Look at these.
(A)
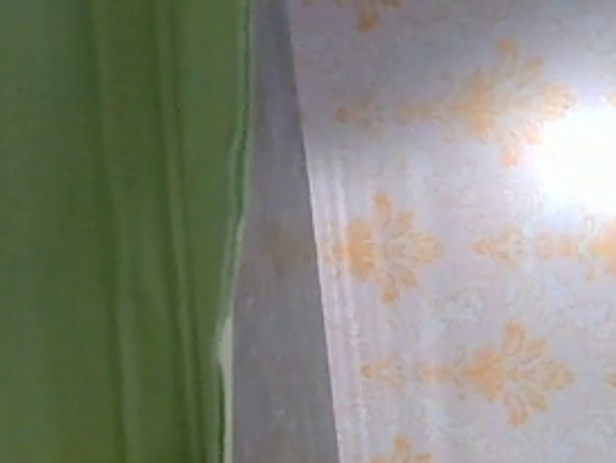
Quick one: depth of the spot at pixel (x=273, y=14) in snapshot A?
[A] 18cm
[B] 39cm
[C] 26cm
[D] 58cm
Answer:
B
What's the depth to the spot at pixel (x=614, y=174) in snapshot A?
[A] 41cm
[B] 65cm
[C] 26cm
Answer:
A
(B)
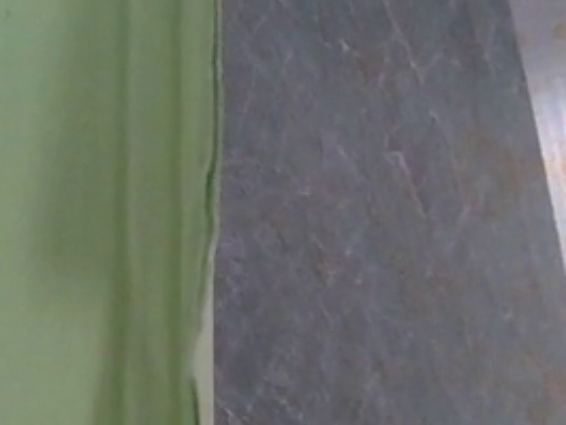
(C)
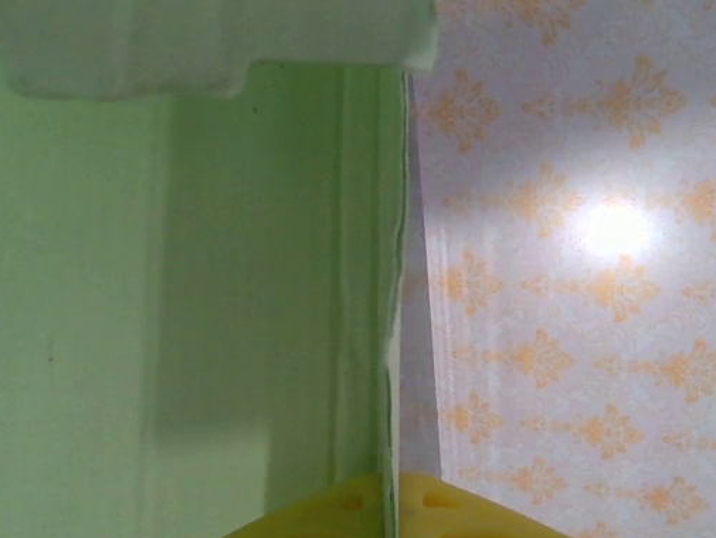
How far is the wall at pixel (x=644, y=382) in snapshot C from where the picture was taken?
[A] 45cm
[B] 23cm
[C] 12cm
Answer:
A
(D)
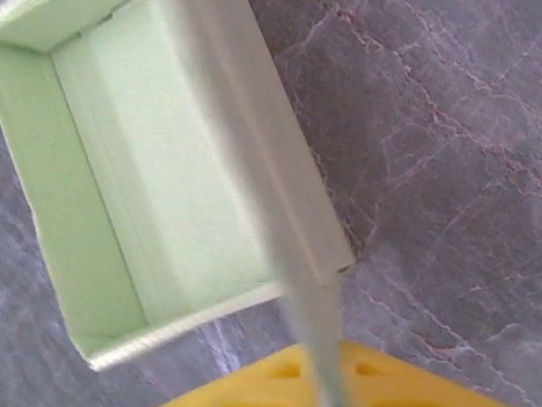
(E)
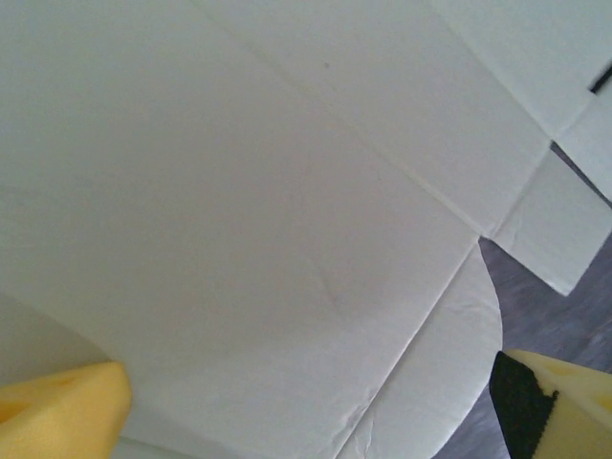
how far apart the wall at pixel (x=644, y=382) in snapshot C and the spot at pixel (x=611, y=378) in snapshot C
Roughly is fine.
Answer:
3cm
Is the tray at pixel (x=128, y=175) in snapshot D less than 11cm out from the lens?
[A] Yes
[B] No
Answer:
B
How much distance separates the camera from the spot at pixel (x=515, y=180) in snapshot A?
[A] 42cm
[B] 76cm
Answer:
A
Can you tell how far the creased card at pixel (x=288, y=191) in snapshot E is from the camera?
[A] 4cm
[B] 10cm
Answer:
B
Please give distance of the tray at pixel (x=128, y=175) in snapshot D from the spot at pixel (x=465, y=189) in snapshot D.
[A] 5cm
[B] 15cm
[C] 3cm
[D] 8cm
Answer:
B
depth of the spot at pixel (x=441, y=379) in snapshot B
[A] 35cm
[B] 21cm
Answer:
A
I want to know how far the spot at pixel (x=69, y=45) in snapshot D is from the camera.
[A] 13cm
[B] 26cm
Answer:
B
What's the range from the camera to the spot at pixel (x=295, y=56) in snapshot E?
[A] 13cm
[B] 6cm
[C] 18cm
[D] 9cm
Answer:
D
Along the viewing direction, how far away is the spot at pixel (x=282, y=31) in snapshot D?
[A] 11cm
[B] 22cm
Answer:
B
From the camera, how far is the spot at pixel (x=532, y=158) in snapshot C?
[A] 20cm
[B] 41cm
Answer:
B
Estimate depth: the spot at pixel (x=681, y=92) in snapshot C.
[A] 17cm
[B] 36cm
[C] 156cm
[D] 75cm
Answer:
B
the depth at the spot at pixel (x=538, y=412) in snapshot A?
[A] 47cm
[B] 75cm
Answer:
A
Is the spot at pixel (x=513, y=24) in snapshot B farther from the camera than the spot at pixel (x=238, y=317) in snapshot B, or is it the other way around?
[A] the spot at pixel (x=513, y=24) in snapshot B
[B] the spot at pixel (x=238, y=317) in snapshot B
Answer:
A
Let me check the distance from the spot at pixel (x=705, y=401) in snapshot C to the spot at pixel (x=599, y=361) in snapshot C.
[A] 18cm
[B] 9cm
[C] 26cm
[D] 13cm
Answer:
B
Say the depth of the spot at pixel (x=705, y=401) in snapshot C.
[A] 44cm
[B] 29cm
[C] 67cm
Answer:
A
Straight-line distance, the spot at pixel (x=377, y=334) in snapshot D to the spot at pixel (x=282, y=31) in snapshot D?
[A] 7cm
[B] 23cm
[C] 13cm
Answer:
C
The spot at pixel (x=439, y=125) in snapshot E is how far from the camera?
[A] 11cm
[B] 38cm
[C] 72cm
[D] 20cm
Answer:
A
